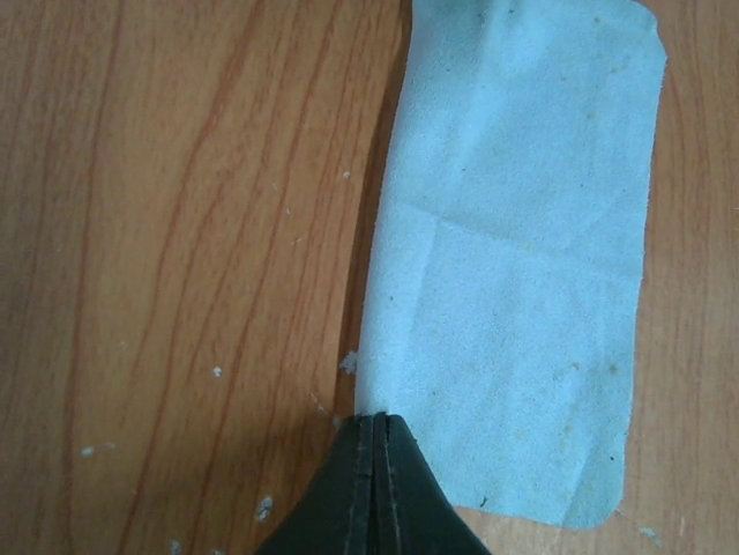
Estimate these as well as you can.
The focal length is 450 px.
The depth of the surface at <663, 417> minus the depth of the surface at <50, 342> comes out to 0.021 m.
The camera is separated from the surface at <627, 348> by 0.110 m.
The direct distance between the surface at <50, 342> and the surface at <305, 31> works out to 0.089 m.
